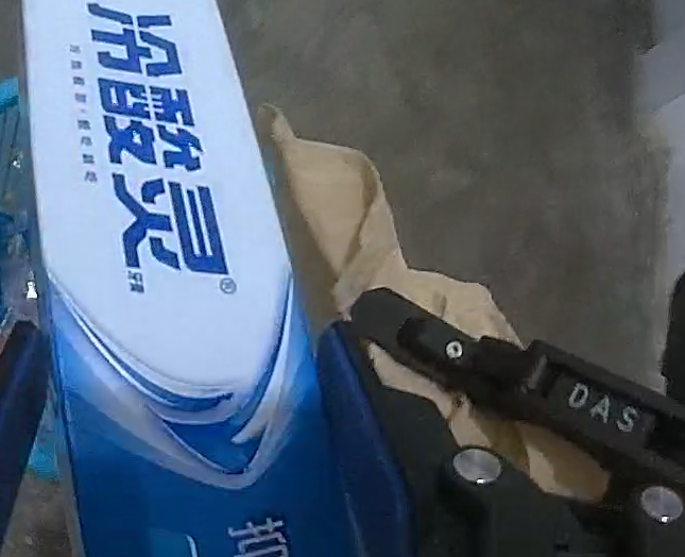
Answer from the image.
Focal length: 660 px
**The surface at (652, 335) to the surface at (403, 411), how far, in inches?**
49.9 in

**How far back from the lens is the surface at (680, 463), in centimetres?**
14.3 cm

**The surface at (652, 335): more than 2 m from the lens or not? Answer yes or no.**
no

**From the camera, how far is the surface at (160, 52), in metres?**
0.134 m

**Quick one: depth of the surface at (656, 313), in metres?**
1.242 m

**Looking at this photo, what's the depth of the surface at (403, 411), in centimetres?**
10.4 cm

